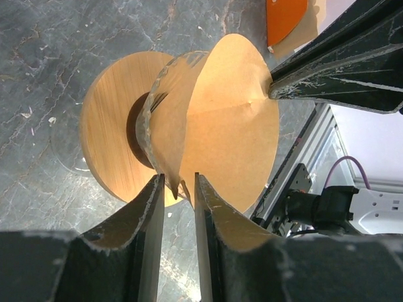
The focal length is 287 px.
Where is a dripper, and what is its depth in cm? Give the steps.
Position in the image: (109, 144)
Edges: (109, 193), (131, 54)
Apparent size = √((131 - 109)² + (193 - 54)²) = 141 px
Actual size ≈ 9.8 cm
Depth = focal length · actual size / apparent size = 287 · 9.8 / 141 = 19.9 cm
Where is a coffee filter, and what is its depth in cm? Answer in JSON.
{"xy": [228, 117], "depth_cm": 20.5}
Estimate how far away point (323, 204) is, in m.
0.516
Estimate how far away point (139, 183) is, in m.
0.206
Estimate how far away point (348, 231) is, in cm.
48.2
